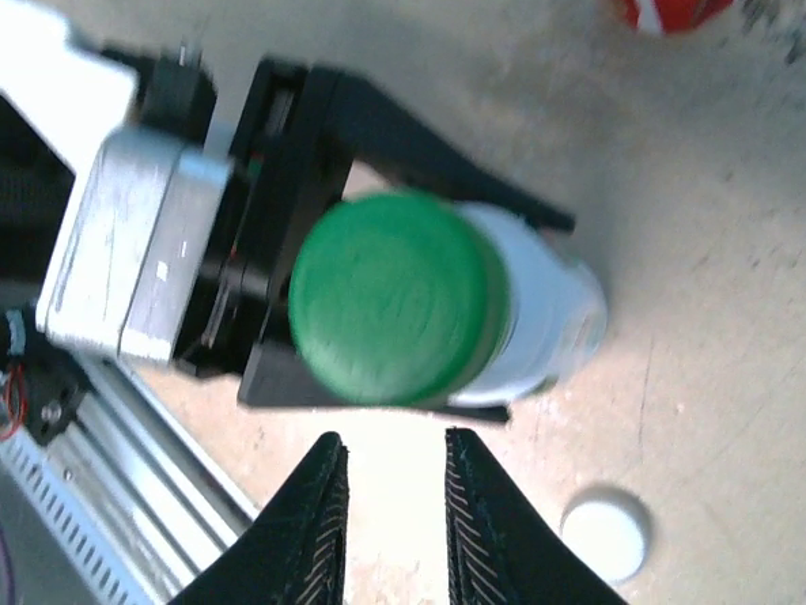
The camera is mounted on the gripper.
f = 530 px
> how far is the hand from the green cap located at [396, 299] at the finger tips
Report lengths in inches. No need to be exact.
1 inch
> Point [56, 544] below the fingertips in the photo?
yes
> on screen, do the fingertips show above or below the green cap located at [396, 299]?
below
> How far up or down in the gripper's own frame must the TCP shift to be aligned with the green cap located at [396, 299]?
up 2.8 cm
